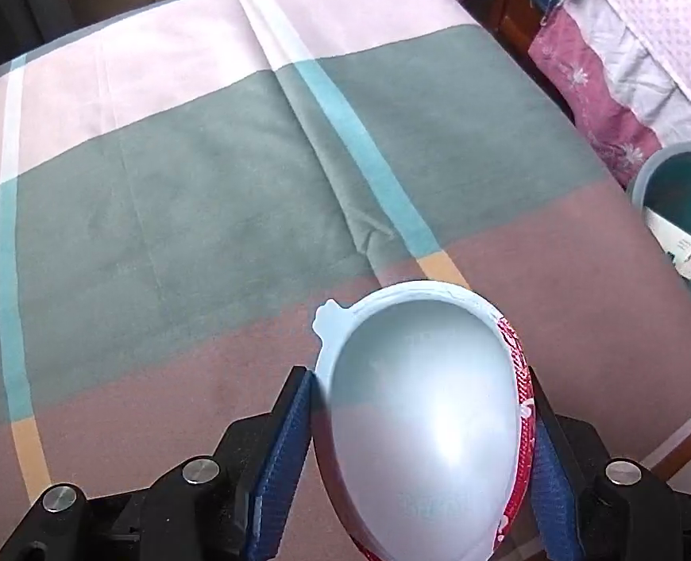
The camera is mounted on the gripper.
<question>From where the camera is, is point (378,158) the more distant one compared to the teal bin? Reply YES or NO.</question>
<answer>NO</answer>
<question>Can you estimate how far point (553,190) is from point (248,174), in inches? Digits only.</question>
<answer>6.4</answer>
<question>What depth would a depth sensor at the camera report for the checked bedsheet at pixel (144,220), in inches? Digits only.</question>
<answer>9.3</answer>
